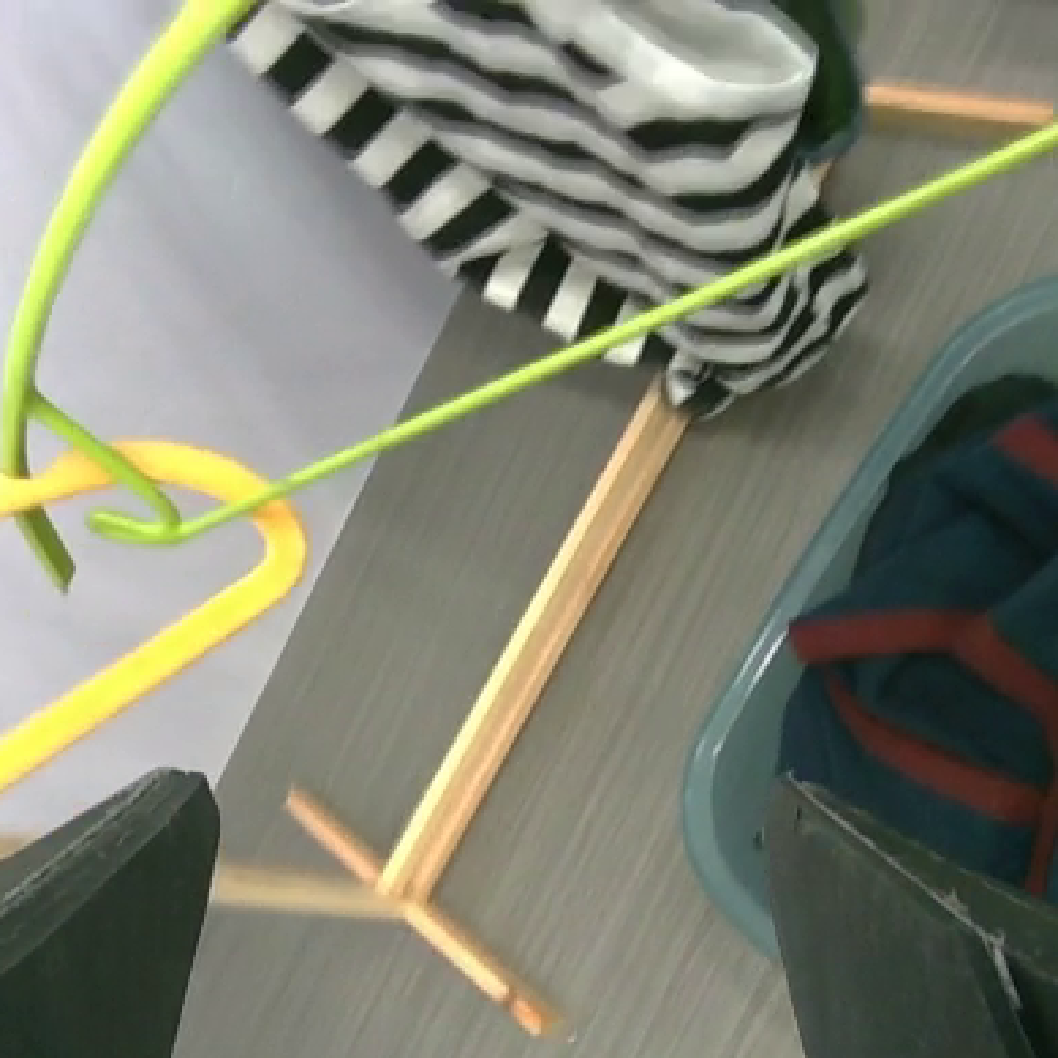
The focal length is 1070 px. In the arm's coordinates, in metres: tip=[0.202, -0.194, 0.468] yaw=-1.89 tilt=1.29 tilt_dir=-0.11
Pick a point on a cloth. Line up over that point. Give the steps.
Cloth: pixel (591, 156)
Spot straight below the gripper: (1050, 961)
Offset right in the picture ≈ -0.074 m
Offset up in the picture ≈ 0.301 m
Picture right, in the arm's axes = (cos(yaw), sin(yaw)) = (cos(-1.89), sin(-1.89)) = (-0.314, -0.949)
Picture up, in the arm's axes = (-sin(yaw), cos(yaw)) = (0.949, -0.314)
Move = offset right × picture right + offset up × picture up = -0.074 × (-0.314, -0.949) + 0.301 × (0.949, -0.314) = (0.309, -0.024) m
New position = tip + move = (0.202, -0.194) + (0.309, -0.024) = (0.511, -0.218) m
Distance to move = √(0.309² + (-0.024)²) = 0.310 m
Lined up before moving (within 0.02 m)? 0.310 ≥ 0.02, so no
